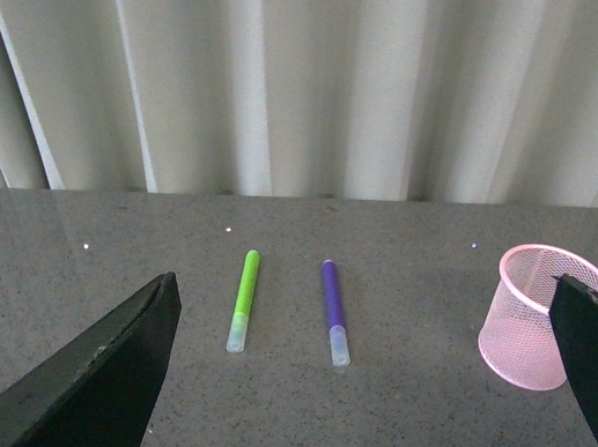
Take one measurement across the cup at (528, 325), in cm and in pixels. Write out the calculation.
True size ≈ 12.6 cm
Opposite edges: (498, 374), (574, 254)
Size in the image = √((574 - 498)² + (374 - 254)²) = 142 px
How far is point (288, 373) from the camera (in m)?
0.404
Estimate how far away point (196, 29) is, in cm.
55.0
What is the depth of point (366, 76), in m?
0.571
